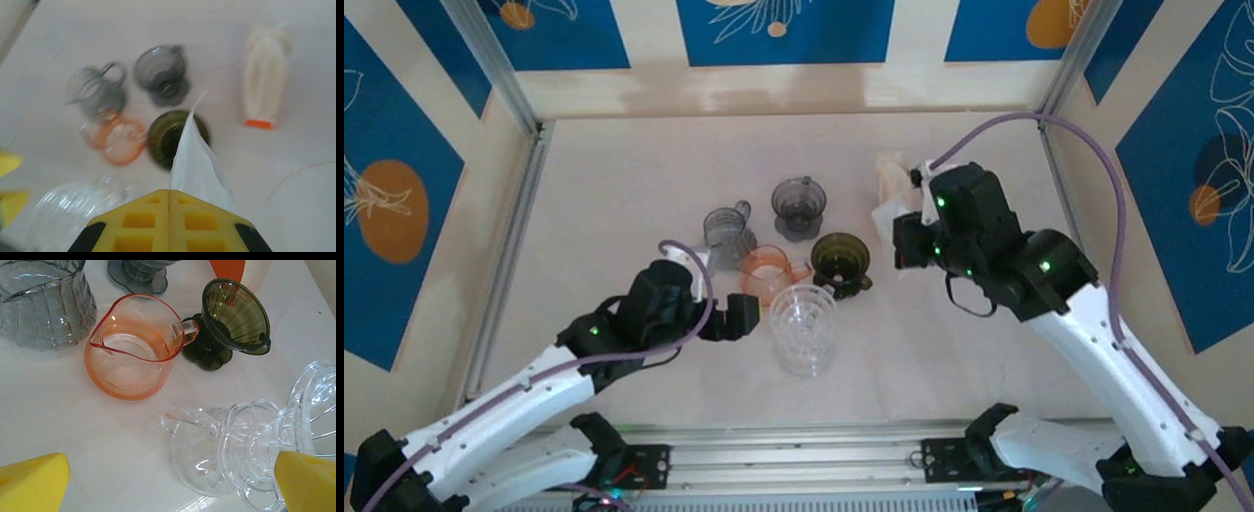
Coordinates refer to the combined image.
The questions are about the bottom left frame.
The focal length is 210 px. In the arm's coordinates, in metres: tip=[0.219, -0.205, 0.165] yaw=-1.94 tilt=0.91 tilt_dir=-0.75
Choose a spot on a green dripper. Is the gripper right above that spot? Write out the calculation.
Green dripper: pixel (234, 320)
Where the gripper would land: (111, 465)
Gap right in the picture ≈ 0.152 m
Gap up in the picture ≈ 0.200 m
Picture right, in the arm's axes = (cos(yaw), sin(yaw)) = (cos(-1.94), sin(-1.94)) = (-0.361, -0.933)
Picture up, in the arm's axes = (-sin(yaw), cos(yaw)) = (0.933, -0.361)
Move = gap right × picture right + gap up × picture up = 0.152 × (-0.361, -0.933) + 0.200 × (0.933, -0.361) = (0.132, -0.214) m
Goal = tip + move = (0.219, -0.205) + (0.132, -0.214) = (0.351, -0.419) m
Distance to move = √(0.132² + (-0.214)²) = 0.251 m
Lined up (within 0.02 m)? 0.251 ≥ 0.02, so no
